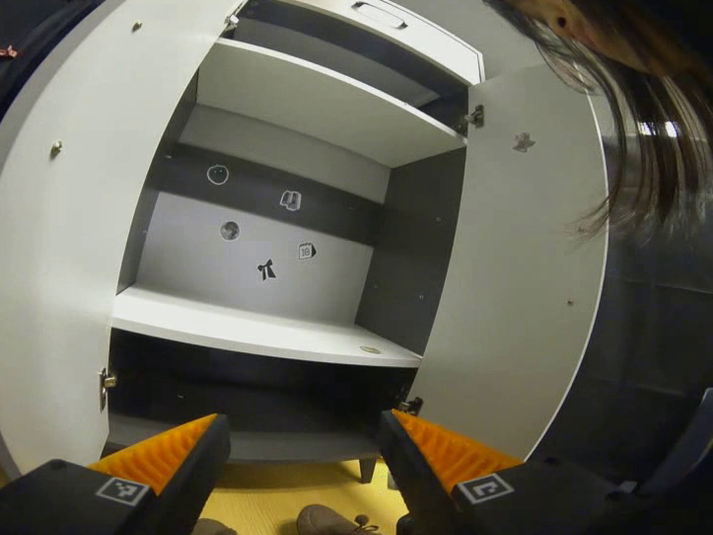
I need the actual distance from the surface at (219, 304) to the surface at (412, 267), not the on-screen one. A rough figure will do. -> 38 cm
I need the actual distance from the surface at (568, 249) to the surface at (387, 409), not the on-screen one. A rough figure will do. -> 42 cm
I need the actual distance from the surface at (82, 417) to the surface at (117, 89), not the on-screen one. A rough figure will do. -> 32 cm
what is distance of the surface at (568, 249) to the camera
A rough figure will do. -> 32 cm
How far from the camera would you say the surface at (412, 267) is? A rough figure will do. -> 60 cm
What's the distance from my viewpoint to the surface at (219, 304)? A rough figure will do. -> 55 cm
